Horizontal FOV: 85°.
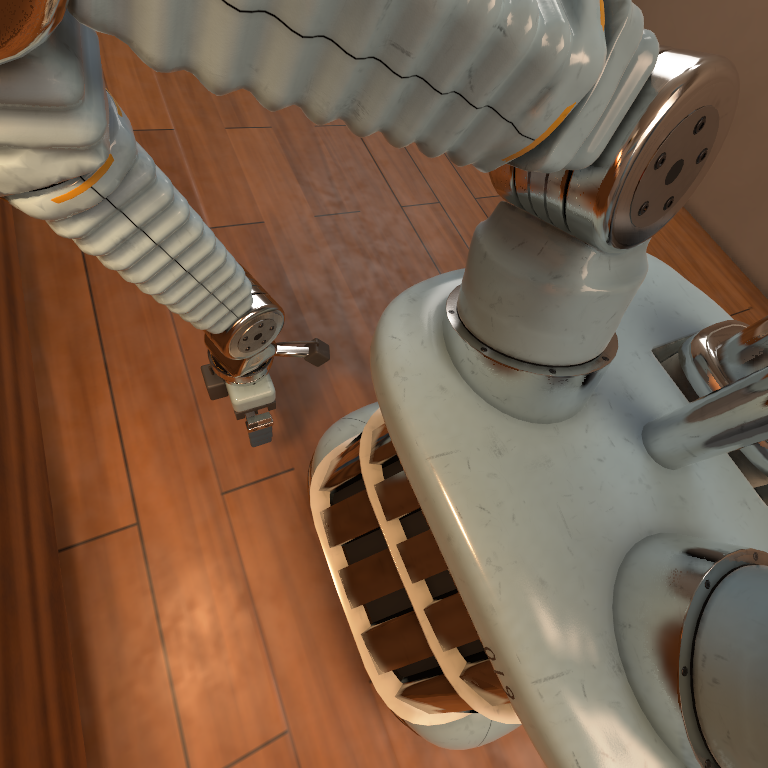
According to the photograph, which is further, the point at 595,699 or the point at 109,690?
the point at 109,690

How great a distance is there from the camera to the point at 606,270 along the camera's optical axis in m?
0.301

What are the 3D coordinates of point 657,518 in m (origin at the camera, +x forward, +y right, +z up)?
(0.360, 0.237, -0.116)

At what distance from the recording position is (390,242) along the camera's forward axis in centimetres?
101.6

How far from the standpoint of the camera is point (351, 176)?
1094 mm

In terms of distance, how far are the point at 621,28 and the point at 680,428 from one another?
30.3cm

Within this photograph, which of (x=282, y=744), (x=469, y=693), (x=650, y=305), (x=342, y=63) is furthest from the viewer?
(x=282, y=744)

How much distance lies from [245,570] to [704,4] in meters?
1.954

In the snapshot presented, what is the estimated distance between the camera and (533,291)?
1.007ft

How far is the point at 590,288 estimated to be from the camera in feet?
0.959

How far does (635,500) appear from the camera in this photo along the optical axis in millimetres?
364

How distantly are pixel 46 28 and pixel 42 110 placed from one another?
0.150ft

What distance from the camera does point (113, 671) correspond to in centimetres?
53.6

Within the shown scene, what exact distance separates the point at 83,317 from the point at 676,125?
0.866m

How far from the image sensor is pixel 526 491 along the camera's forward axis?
0.344 meters

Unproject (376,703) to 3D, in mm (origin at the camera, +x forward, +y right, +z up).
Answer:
(587, -11, -452)

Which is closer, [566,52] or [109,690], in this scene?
[566,52]

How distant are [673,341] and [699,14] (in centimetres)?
148.5

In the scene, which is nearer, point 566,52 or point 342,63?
point 342,63

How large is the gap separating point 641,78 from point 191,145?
3.530 feet

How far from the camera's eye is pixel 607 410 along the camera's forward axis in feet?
1.321

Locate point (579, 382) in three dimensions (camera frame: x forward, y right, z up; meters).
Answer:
(0.345, 0.162, 0.001)

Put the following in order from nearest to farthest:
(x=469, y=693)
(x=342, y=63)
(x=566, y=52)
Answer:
(x=342, y=63) < (x=566, y=52) < (x=469, y=693)
